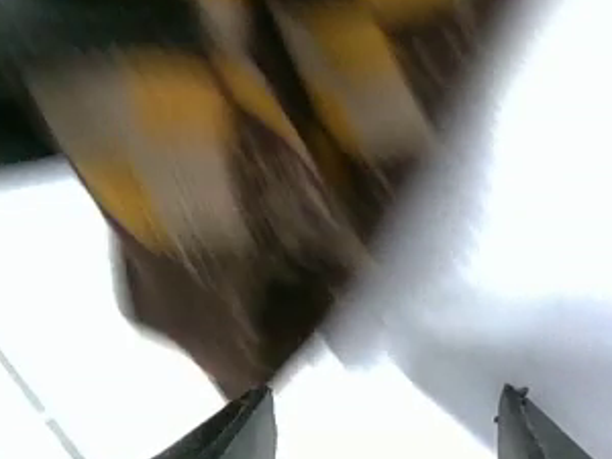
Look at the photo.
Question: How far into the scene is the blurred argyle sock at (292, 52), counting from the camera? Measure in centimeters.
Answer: about 13.3 cm

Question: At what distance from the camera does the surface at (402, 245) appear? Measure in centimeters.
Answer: about 15.2 cm

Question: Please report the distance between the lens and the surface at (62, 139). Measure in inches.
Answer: about 4.9 in

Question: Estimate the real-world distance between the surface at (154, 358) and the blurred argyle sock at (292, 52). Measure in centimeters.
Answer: about 12.4 cm

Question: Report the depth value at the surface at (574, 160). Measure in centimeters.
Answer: about 12.1 cm

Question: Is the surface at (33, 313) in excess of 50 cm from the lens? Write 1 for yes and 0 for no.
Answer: 0

